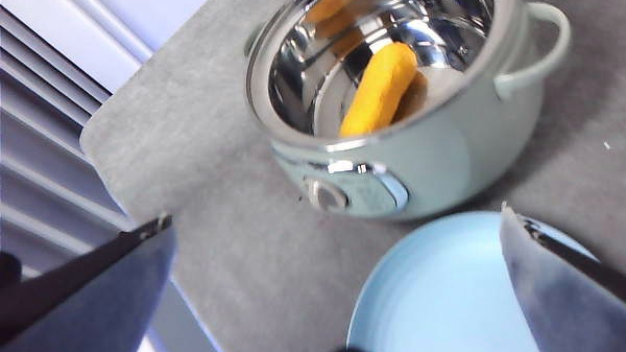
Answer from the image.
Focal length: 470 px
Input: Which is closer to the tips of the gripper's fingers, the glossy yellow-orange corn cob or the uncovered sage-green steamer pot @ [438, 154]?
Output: The uncovered sage-green steamer pot
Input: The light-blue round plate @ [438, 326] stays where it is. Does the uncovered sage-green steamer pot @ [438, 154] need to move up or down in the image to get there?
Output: Down
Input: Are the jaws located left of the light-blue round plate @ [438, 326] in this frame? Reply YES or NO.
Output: YES
